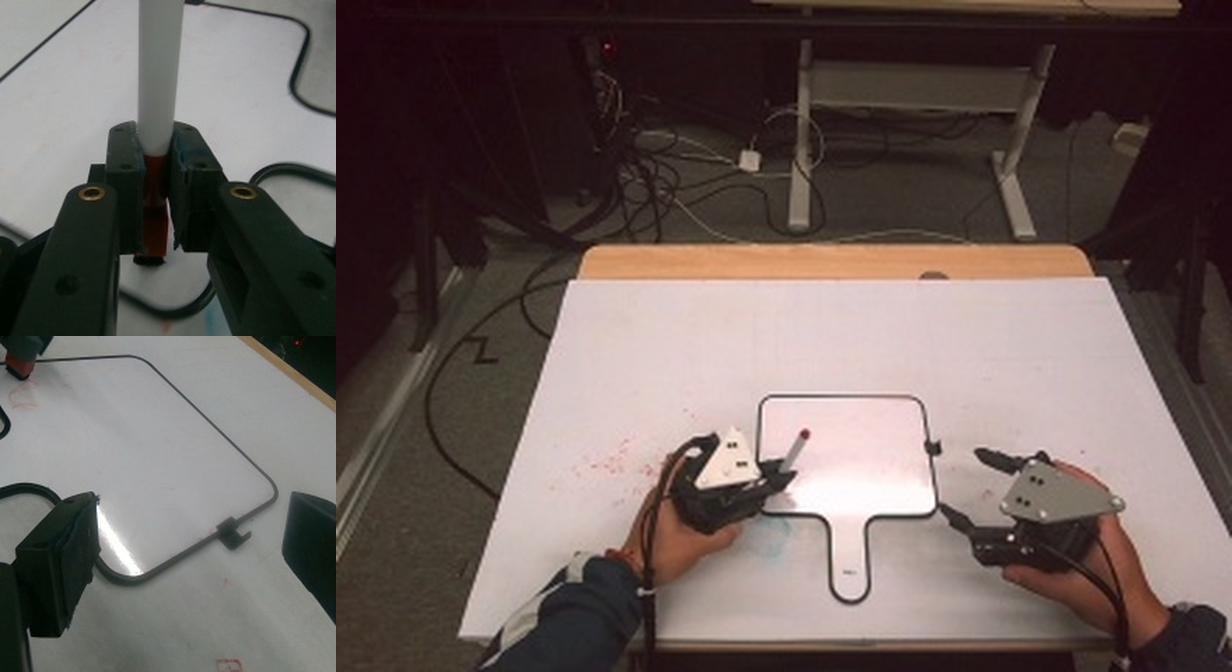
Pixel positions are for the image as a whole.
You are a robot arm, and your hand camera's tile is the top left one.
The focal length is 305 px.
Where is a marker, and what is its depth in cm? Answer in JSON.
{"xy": [160, 77], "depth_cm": 8.1}
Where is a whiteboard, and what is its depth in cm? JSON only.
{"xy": [48, 126], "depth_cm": 16.2}
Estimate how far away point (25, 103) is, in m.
0.17
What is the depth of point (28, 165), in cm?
14.8
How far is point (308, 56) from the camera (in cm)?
18.4
